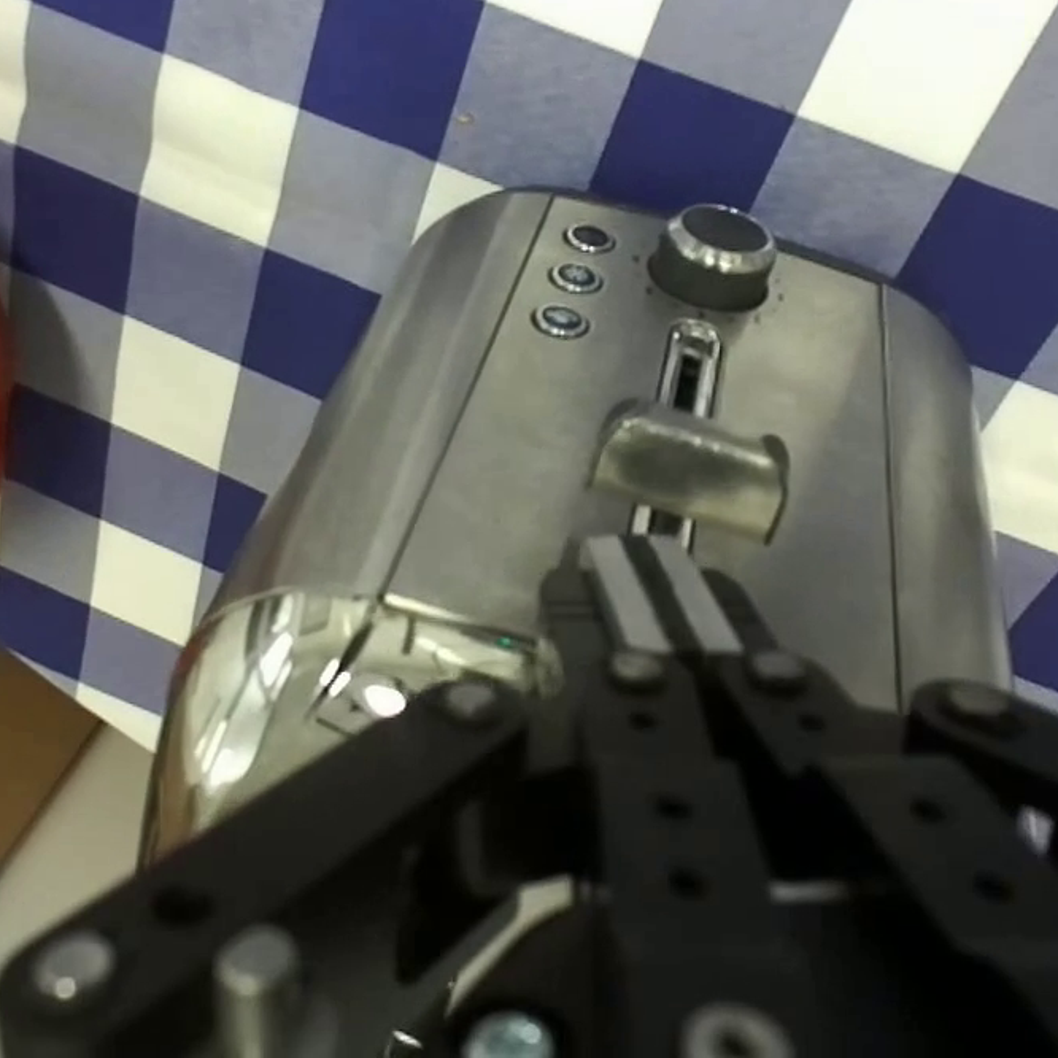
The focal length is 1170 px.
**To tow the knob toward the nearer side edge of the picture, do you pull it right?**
yes

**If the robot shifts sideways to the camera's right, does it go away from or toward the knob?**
toward

